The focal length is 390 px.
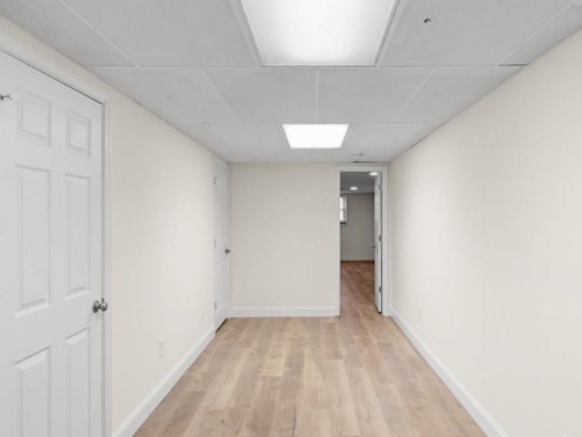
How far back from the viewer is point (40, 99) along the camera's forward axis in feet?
6.16

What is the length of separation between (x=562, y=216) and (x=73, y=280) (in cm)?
245

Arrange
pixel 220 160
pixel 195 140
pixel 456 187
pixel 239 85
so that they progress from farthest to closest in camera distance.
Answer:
pixel 220 160, pixel 195 140, pixel 456 187, pixel 239 85

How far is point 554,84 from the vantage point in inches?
69.8

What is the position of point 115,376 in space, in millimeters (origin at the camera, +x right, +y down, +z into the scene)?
(-1076, 979, 2495)

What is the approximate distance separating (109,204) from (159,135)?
0.97 m

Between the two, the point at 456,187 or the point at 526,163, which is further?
the point at 456,187

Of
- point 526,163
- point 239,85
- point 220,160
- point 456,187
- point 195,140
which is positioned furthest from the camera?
point 220,160

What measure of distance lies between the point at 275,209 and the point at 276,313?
1.52 m

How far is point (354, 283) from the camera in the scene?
8861 millimetres

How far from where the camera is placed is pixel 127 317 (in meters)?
2.65

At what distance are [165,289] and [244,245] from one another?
249 cm

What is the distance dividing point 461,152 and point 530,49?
1.20 m

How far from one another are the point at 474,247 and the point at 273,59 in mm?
1882

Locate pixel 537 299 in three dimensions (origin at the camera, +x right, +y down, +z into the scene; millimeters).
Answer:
(1301, 426, 1930)

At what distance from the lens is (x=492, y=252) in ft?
8.00

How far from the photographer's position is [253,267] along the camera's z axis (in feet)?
18.9

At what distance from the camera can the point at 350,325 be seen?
517 cm

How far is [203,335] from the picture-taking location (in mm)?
4353

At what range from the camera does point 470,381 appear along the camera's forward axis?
2757 mm

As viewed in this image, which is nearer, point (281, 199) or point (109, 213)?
point (109, 213)

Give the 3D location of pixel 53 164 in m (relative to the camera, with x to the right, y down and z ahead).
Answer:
(-1.11, -0.25, 1.96)

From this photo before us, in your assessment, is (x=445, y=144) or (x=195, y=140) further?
(x=195, y=140)
